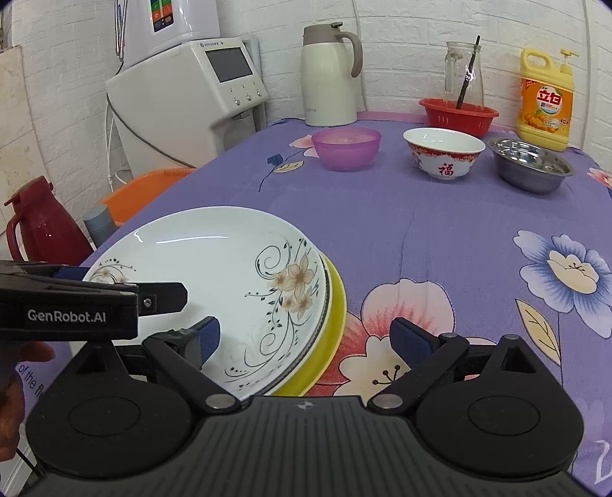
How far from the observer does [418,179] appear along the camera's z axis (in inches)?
13.46

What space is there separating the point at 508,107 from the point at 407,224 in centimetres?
60.7

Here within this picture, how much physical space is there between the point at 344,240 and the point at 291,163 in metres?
0.223

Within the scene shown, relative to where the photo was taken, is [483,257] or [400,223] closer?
[483,257]

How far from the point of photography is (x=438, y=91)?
0.592 meters

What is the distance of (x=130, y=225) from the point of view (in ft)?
1.092

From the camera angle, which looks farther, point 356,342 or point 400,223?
point 400,223

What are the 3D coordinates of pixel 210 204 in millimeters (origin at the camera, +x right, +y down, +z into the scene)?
(-122, -56, 347)

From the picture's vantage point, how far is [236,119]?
719 millimetres

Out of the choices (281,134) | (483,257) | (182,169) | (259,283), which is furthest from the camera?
(182,169)

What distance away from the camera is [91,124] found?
67.2 cm

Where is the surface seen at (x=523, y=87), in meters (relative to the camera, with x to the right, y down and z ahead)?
(0.489, -0.365, 0.425)

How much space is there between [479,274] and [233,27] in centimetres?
88.3

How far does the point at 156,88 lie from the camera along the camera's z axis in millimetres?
577

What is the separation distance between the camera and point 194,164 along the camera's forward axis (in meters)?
0.702

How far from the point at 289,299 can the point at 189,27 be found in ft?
2.337

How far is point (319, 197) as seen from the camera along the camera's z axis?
32.5 centimetres

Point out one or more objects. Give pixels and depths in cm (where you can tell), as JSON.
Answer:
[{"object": "water dispenser", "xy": [187, 107]}, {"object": "red flask", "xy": [41, 226]}, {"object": "purple bowl", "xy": [346, 147], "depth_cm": 34.9}, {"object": "red basket", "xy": [459, 114], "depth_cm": 45.4}, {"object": "yellow detergent bottle", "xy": [545, 99]}, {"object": "cream thermos jug", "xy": [328, 72], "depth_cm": 54.8}]
